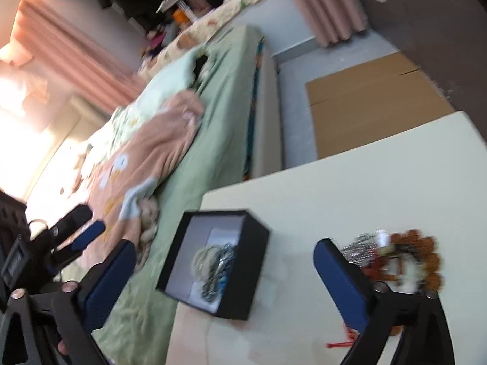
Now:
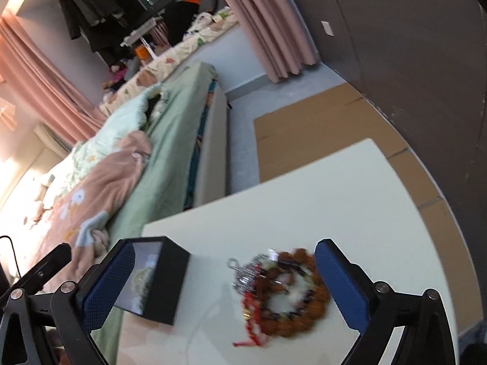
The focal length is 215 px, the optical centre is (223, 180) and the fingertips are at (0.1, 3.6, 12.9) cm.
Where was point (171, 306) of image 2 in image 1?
[248, 296]
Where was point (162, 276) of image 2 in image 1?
[242, 260]
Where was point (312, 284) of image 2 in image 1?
[426, 274]
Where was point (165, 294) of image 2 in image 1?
[244, 279]
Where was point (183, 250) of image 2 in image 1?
[262, 226]
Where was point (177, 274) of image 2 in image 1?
[257, 256]
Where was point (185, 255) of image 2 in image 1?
[265, 232]
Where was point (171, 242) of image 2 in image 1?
[250, 216]
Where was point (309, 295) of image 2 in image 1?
[421, 286]
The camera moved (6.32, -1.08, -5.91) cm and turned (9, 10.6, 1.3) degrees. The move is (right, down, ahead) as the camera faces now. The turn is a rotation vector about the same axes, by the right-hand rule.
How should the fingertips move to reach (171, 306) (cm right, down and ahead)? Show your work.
In image 1: (248, 296)
Lens distortion: too large to triangulate
Estimated depth ≈ 24.8 cm
Right of the camera ≈ -7.0 cm
Down from the camera ≈ 17.0 cm
From the fingertips = (right, down, depth) - fingertips = (-7.0, 17.0, 24.8) - (0.1, 3.6, 12.9) = (-7.1, 13.4, 11.9) cm
If I closed now, would that point be between the fingertips? no
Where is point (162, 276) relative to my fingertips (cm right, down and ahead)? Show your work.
In image 1: (242, 260)
Lens distortion: too large to triangulate
Estimated depth ≈ 25.2 cm
Right of the camera ≈ -7.9 cm
Down from the camera ≈ 12.5 cm
From the fingertips = (right, down, depth) - fingertips = (-7.9, 12.5, 25.2) - (0.1, 3.6, 12.9) = (-8.0, 8.9, 12.3) cm
If I closed now, would that point be between the fingertips? no
